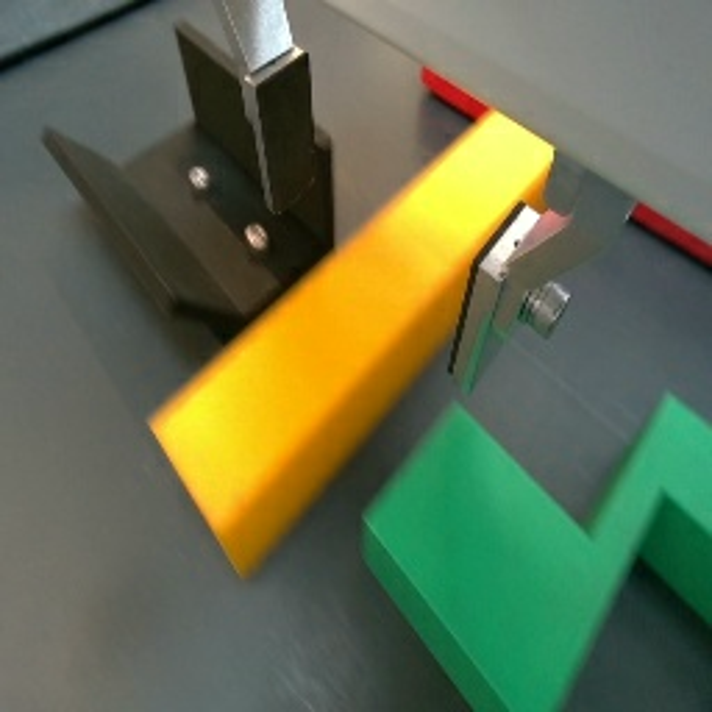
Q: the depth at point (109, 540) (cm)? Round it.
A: Somewhere near 16 cm.
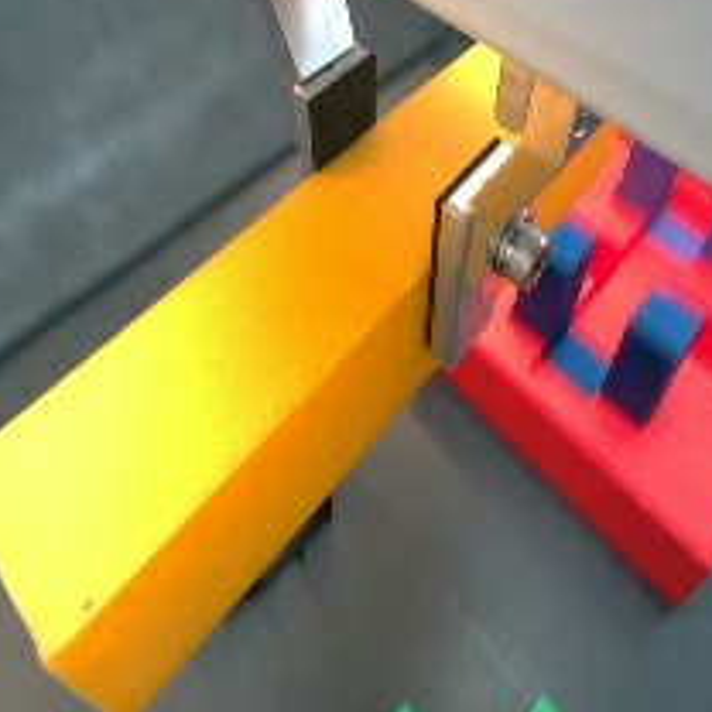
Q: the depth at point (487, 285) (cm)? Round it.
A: Somewhere near 13 cm.
